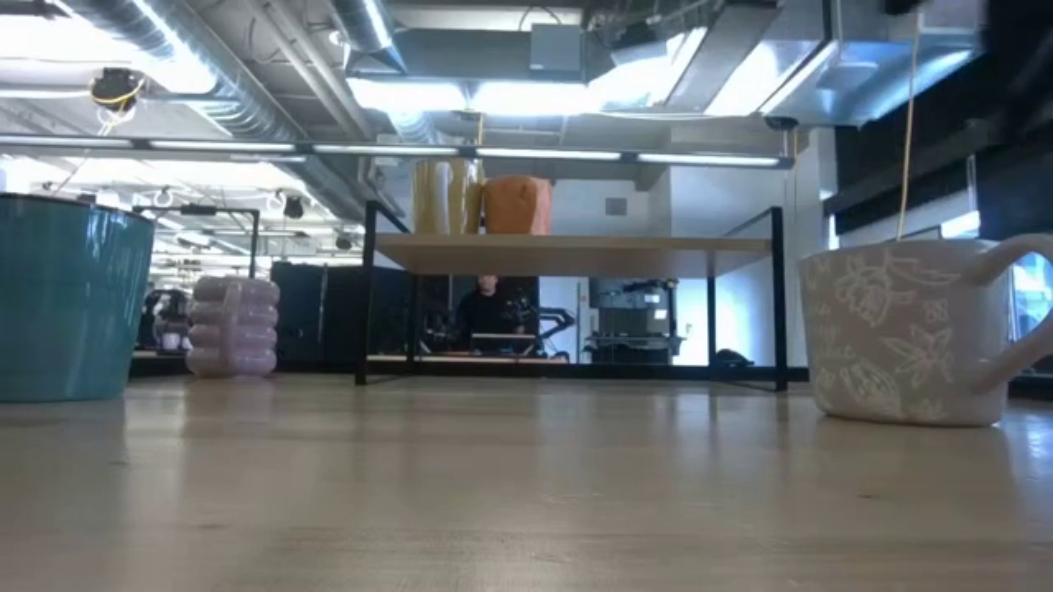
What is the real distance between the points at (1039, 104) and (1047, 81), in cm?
1.3
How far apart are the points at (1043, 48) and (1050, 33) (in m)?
0.006
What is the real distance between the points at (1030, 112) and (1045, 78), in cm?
1.9
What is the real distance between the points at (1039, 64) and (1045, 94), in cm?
2.0
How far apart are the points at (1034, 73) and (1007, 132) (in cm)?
3.2
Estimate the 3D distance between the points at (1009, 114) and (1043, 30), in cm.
4.8
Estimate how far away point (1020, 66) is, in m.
0.23
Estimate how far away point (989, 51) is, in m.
0.24
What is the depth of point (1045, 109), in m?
0.26
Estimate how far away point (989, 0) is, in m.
0.24
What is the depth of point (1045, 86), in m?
0.26
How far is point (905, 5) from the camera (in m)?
0.32
